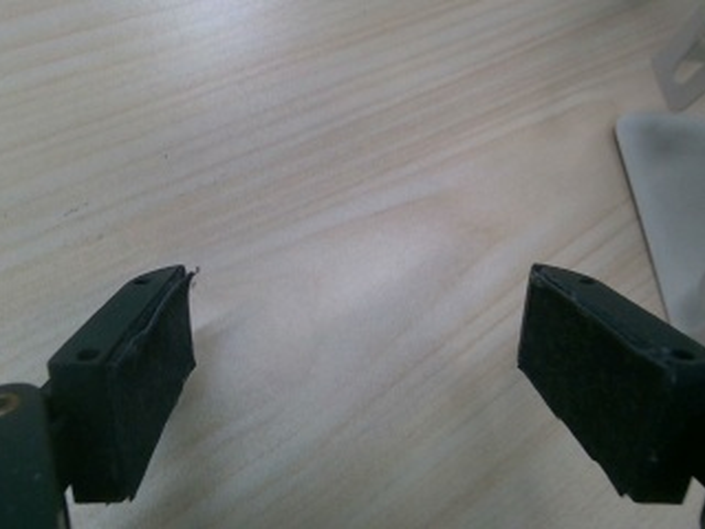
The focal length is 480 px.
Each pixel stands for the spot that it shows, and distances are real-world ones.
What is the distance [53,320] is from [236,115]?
77 mm

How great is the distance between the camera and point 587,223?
14.9cm

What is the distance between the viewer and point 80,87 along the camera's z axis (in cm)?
13.6

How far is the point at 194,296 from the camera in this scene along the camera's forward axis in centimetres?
11.7

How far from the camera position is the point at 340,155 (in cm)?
14.3

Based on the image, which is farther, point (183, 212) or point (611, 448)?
point (183, 212)

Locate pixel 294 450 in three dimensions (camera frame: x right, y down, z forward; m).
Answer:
(-0.013, 0.042, 0.107)

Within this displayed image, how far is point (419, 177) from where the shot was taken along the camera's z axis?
0.145 m

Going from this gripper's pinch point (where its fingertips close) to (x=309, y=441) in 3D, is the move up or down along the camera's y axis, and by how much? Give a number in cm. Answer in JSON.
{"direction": "down", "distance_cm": 3.3}

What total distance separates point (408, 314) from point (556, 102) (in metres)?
0.097

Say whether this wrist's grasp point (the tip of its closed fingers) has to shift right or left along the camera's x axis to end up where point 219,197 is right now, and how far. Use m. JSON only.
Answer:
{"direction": "left", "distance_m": 0.036}

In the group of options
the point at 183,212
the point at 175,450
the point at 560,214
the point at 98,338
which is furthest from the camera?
the point at 560,214

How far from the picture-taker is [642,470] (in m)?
0.069

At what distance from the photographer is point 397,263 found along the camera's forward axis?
0.431 ft

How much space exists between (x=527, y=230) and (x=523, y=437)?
0.058 metres

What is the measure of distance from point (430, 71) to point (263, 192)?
0.075 metres

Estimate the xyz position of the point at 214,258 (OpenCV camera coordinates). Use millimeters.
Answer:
(-36, -1, 122)

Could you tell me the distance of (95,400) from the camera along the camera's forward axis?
59mm

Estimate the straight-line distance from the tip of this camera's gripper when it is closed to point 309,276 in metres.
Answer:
0.016

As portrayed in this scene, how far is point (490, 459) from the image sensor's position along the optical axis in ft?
0.376

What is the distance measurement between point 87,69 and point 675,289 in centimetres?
18.5

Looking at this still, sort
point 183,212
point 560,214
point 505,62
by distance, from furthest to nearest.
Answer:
1. point 505,62
2. point 560,214
3. point 183,212

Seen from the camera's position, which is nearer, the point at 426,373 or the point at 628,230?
the point at 426,373

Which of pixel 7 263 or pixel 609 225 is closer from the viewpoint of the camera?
pixel 7 263

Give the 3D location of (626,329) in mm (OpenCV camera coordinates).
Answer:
(40, 9, 73)

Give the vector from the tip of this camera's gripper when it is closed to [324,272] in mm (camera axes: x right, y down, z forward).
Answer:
(-7, -6, 12)

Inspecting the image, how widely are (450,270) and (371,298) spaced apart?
0.024 m
